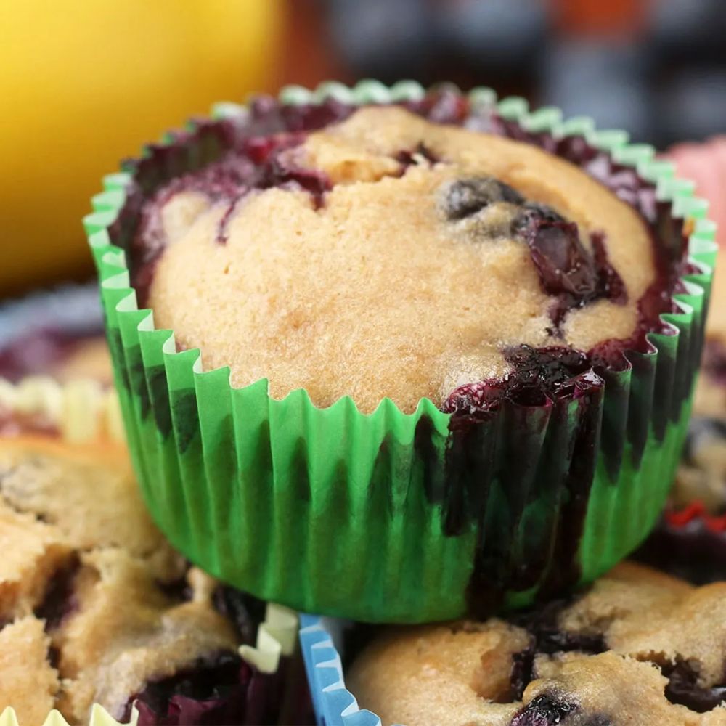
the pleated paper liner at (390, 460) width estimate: 6.2 cm
